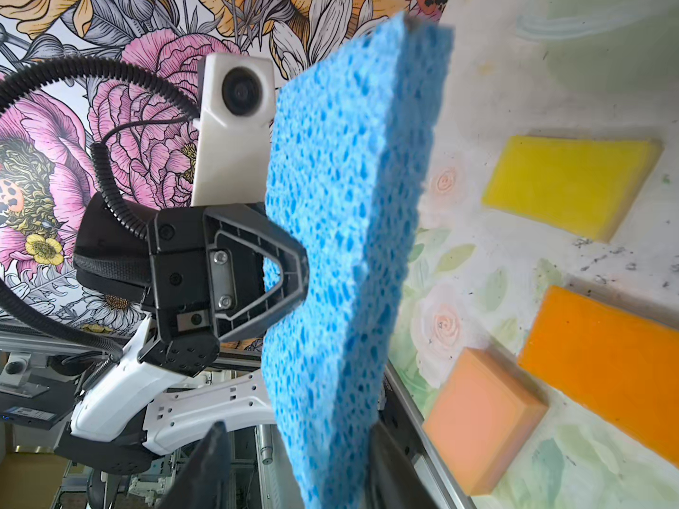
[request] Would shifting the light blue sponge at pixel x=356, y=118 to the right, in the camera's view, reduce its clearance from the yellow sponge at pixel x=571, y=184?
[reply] yes
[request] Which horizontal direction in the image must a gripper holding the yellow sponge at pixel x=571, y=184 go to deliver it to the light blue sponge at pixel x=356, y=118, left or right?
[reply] left
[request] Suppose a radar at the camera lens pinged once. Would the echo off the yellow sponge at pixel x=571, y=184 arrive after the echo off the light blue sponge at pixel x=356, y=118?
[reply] yes
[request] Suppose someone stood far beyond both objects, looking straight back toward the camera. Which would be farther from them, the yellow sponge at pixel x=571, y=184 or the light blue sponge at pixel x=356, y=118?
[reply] the light blue sponge
